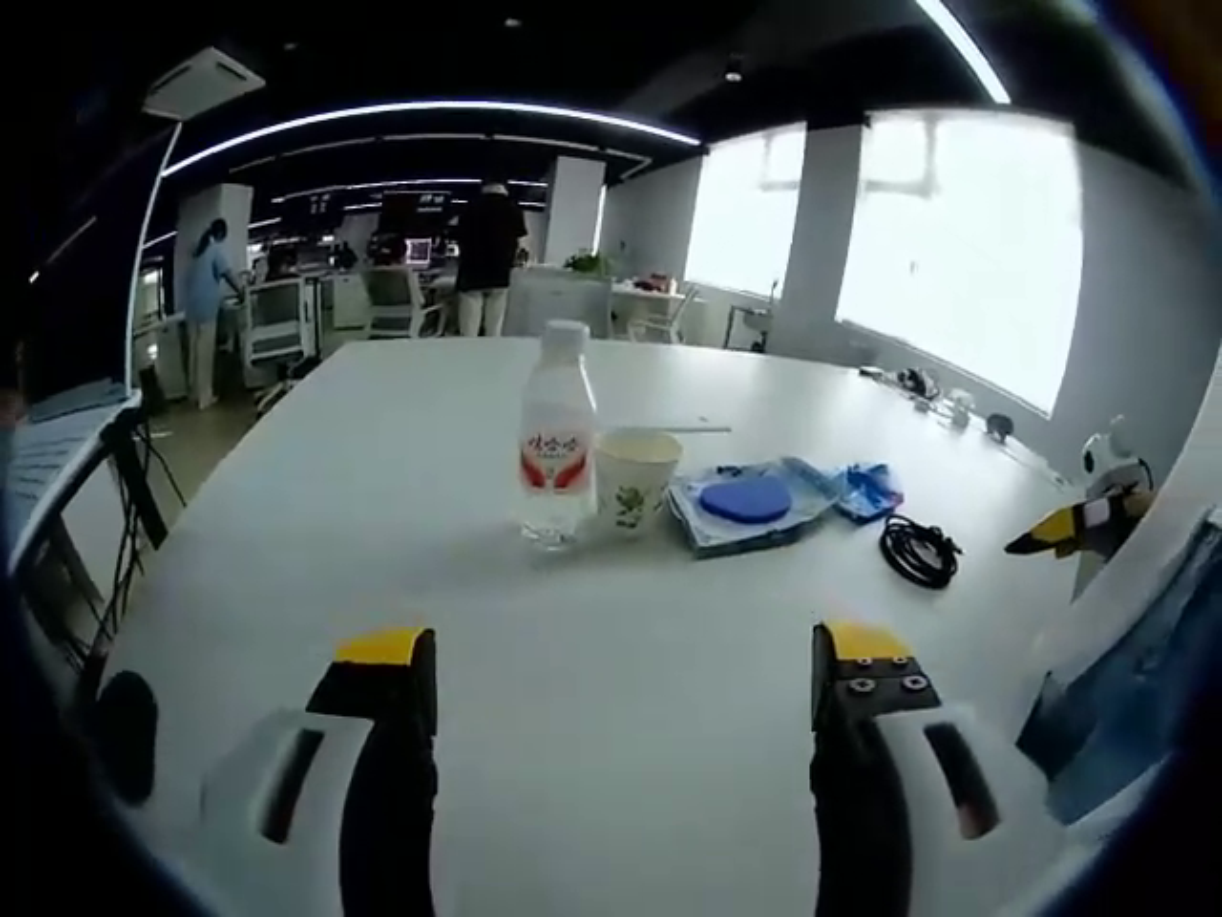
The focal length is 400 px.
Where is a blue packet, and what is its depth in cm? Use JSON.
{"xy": [869, 490], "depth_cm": 46.7}
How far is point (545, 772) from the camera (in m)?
0.156
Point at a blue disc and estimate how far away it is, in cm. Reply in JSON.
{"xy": [747, 505], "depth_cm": 39.2}
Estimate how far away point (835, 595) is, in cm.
30.3
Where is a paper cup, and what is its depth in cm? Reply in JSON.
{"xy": [638, 484], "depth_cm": 31.4}
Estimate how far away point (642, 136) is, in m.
4.009
